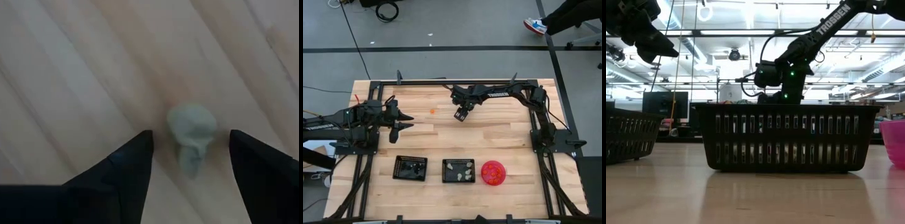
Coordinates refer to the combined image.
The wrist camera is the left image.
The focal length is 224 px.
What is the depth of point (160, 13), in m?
0.104
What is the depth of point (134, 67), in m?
0.106
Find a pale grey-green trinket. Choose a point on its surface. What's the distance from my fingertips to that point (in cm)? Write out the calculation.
Where the fingertips would meet: at (190, 139), depth ≈ 10.9 cm
Pale grey-green trinket: at (191, 131), depth ≈ 10.9 cm
Forward = object depth − fingertip depth = 10.9 − 10.9 = 0.0 cm
Right of the fingertips ≈ 0.1 cm
Down from the fingertips ≈ -0.4 cm
Total distance = √(forward² + right² + down²) = √(0.0² + 0.1² + (-0.4)²) = 0.4 cm
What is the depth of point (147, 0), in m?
0.103
